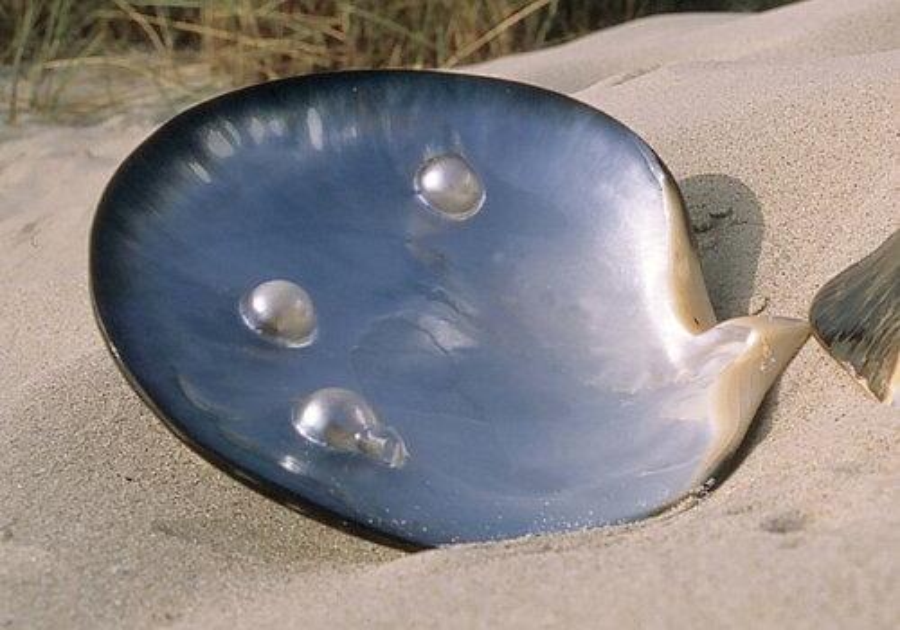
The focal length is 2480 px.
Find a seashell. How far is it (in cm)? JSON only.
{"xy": [425, 305], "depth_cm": 56.7}
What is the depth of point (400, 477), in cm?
52.2
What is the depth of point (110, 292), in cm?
53.1
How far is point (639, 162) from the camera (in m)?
0.58
